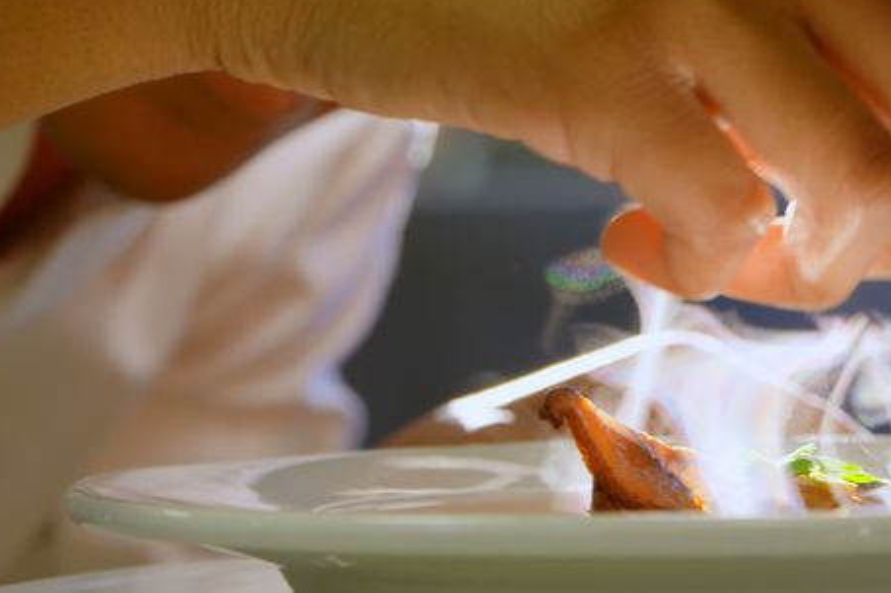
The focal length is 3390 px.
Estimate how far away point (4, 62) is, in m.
0.77
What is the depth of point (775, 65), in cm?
72.9
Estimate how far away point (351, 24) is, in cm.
75.6
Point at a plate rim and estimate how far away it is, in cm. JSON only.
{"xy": [791, 536], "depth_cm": 62.9}
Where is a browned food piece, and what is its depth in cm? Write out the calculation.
Pixel: (625, 460)
Opposite edges: (545, 400), (706, 509)
Size in the image = √((706 - 545)² + (509 - 400)²) = 194 px
True size ≈ 4.2 cm
Distance = focal length · true size / size in the image = 3390 · 4.2 / 194 = 73.4 cm
